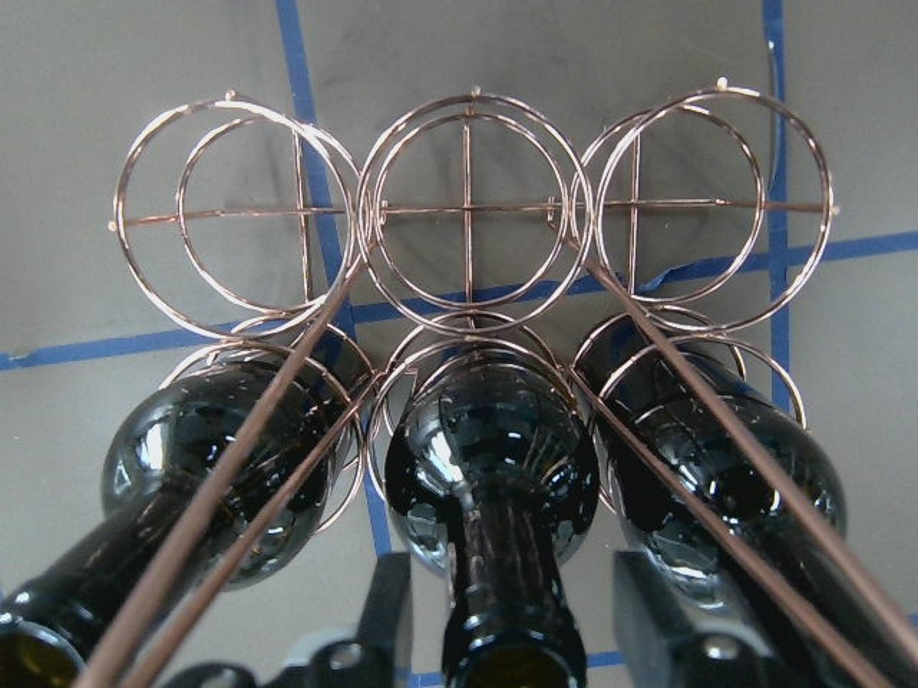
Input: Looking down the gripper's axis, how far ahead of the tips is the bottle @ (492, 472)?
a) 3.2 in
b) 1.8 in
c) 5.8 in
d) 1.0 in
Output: b
